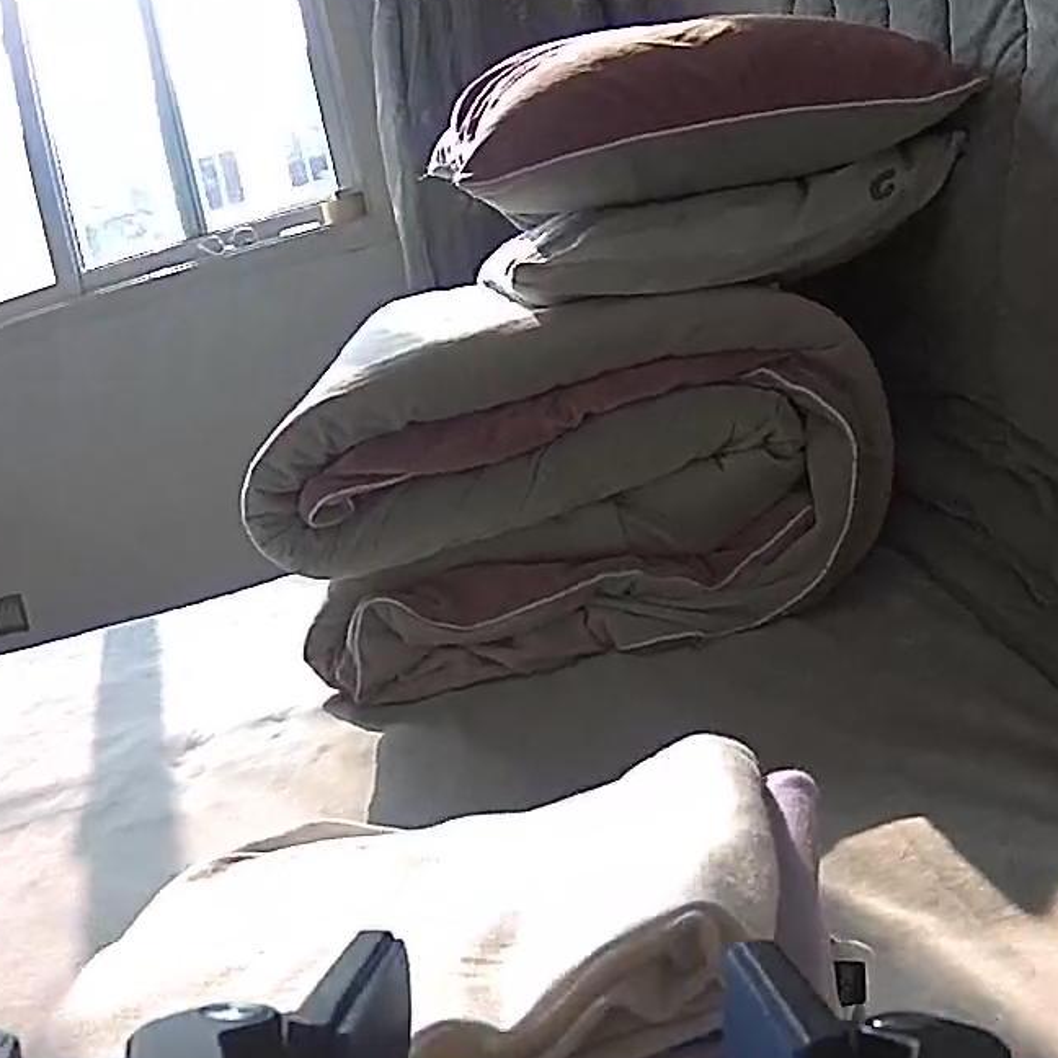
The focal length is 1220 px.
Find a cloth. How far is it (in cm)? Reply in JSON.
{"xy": [511, 485], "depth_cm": 93.2}
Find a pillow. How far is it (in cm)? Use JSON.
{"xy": [764, 95], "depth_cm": 83.6}
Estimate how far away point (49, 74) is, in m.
2.309
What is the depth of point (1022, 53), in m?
0.765
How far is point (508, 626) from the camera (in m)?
0.944
